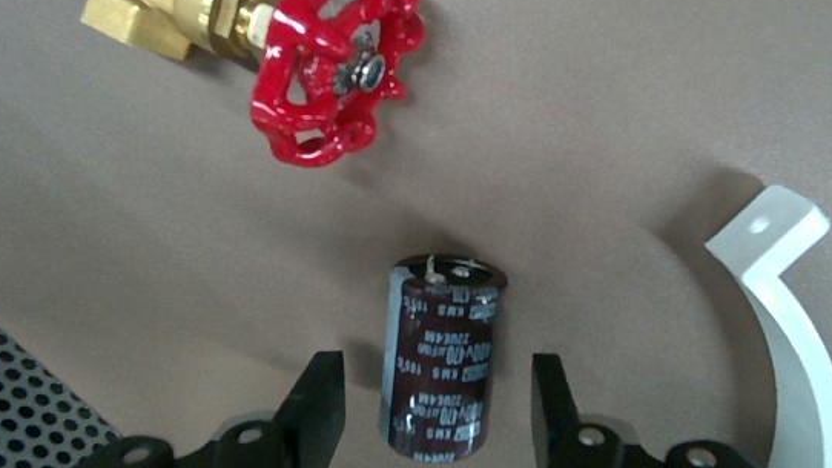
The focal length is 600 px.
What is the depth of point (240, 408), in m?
0.176
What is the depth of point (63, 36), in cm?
15.6
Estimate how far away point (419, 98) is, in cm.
16.0
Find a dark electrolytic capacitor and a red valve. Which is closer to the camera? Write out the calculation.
Dark electrolytic capacitor: at (442, 295), depth ≈ 14.2 cm
Red valve: at (312, 51), depth ≈ 11.4 cm
Depths: 11.4 < 14.2
Closer to the camera: red valve
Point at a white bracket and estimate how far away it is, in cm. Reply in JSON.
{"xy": [780, 226], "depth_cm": 14.5}
